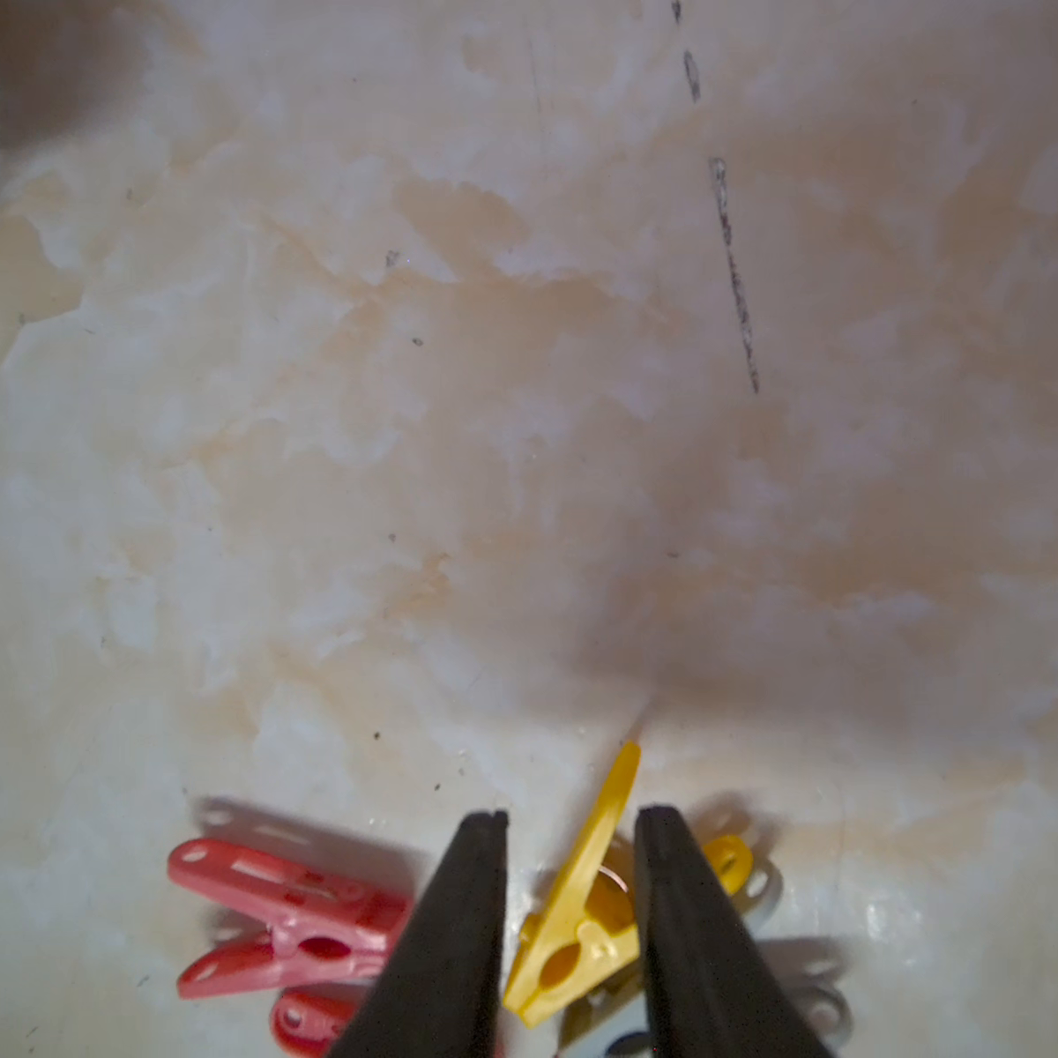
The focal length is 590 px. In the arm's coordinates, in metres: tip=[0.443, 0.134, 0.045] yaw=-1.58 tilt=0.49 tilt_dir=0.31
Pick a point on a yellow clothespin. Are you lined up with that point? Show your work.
Yellow clothespin: at (583, 914)
Where the gripper would land: (606, 794)
Offset right in the picture ≈ -0.005 m
Offset up in the picture ≈ -0.022 m
Picture right, in the arm's axes = (cos(yaw), sin(yaw)) = (cos(-1.58), sin(-1.58)) = (-0.009, -1.000)
Picture up, in the arm's axes = (-sin(yaw), cos(yaw)) = (1.000, -0.009)
Move = offset right × picture right + offset up × picture up = -0.005 × (-0.009, -1.000) + (-0.022) × (1.000, -0.009) = (-0.022, 0.005) m
Goal = tip + move = (0.443, 0.134) + (-0.022, 0.005) = (0.421, 0.139) m
Length of the move = √((-0.022)² + 0.005²) = 0.023 m
Lined up (within 0.02 m)? 0.023 ≥ 0.02, so no
